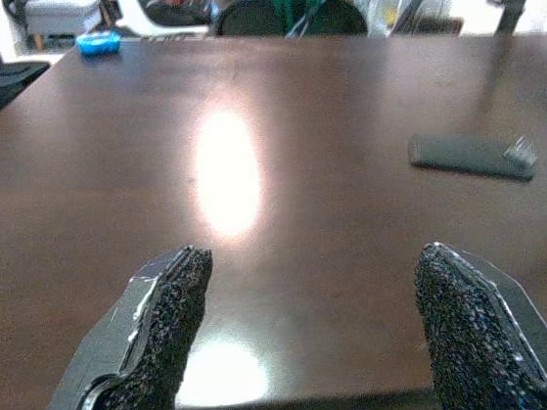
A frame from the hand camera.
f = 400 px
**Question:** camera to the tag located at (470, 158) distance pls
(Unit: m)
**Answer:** Approx. 0.377 m.

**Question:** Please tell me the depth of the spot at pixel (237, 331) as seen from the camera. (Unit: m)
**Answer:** Approx. 0.219 m.

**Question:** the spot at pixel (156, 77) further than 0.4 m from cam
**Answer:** Yes.

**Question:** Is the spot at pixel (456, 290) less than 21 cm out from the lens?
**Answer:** Yes.

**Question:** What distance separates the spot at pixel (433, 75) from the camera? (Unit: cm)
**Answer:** Approx. 59.4 cm.

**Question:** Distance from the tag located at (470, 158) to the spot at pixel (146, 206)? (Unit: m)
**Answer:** Approx. 0.296 m.

